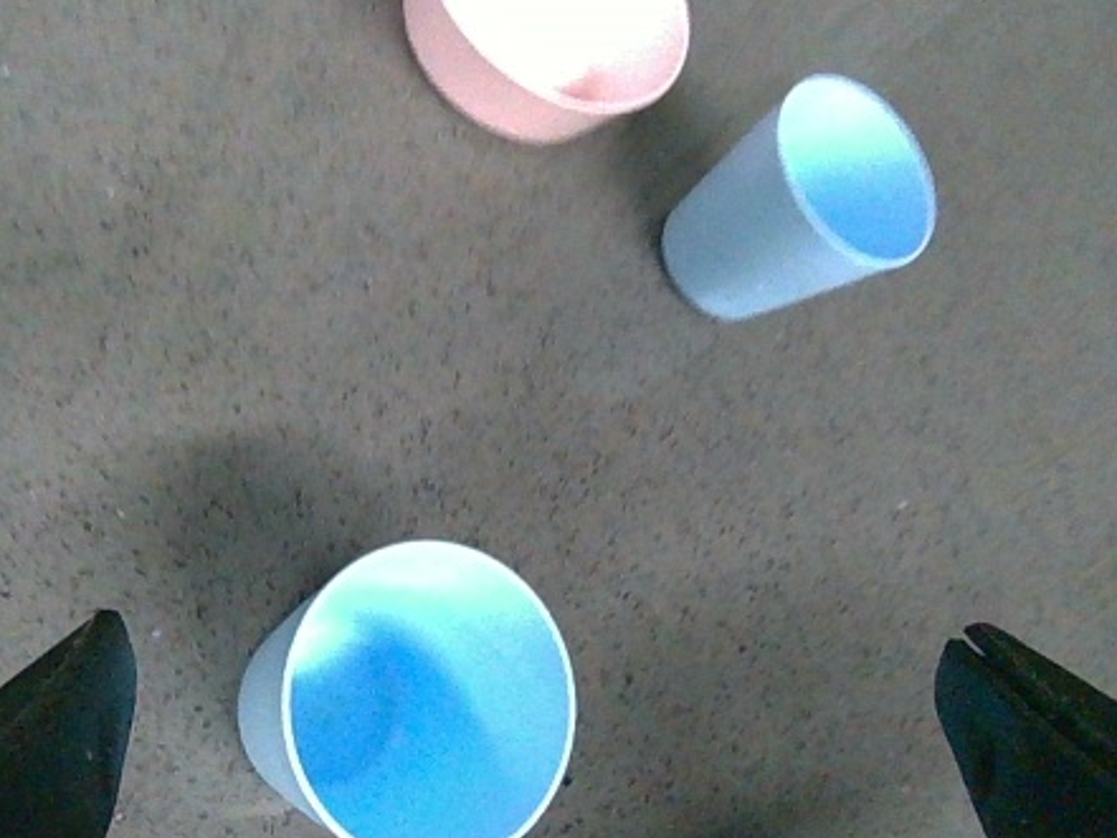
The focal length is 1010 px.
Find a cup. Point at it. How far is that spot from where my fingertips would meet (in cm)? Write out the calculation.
Where the fingertips would meet: pixel (525, 655), depth ≈ 10.2 cm
Cup: pixel (733, 244), depth ≈ 38.0 cm
Forward = object depth − fingertip depth = 38.0 − 10.2 = 27.8 cm
Right of the fingertips ≈ 10.3 cm
Down from the fingertips ≈ -9.6 cm
Straight-line distance = √(forward² + right² + down²) = √(27.8² + 10.3² + (-9.6)²) = 31.2 cm
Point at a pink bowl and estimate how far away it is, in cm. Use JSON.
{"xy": [548, 24], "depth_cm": 42.5}
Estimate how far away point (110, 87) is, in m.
0.34
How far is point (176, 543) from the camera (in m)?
0.30
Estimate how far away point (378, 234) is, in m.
0.37
